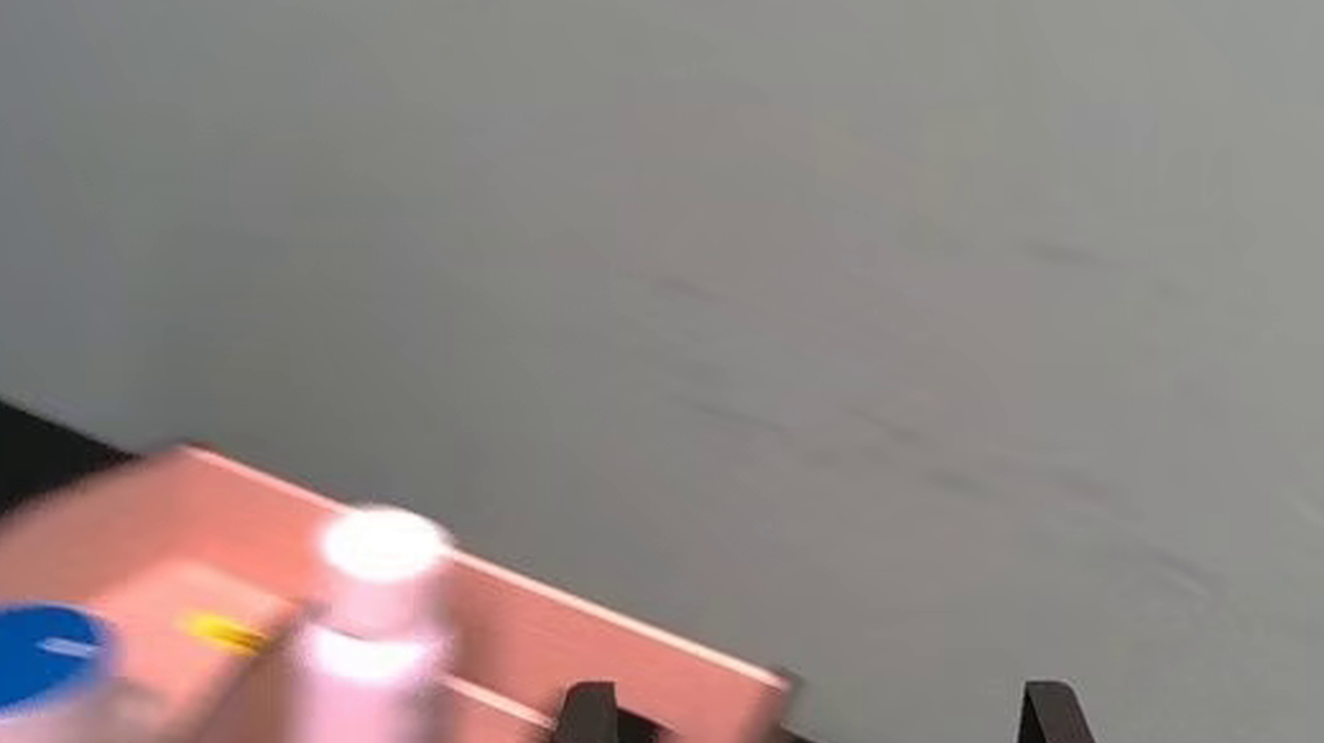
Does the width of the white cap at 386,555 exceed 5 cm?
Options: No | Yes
No
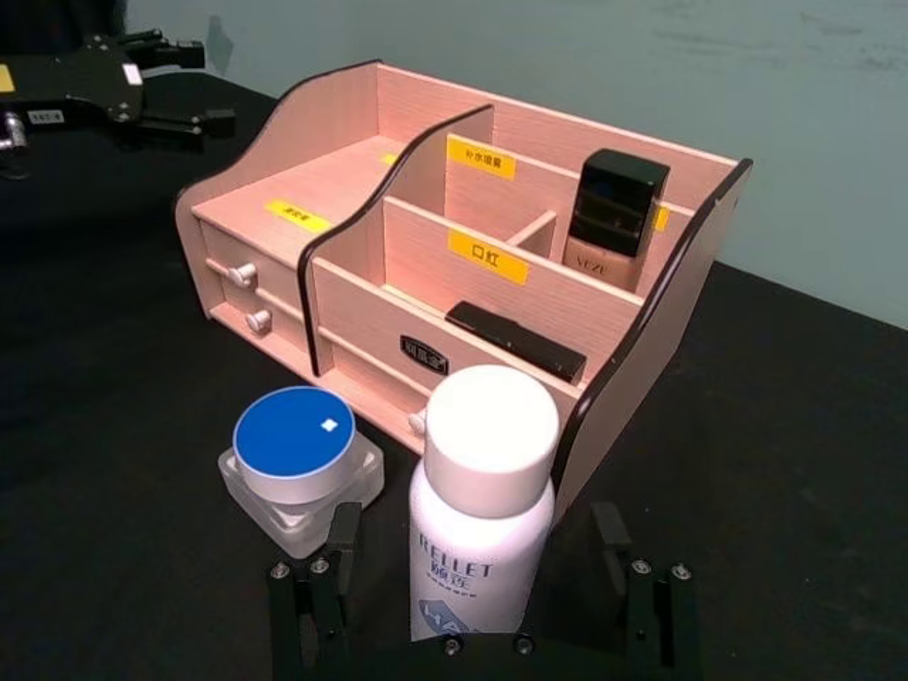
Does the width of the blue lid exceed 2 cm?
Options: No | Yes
Yes
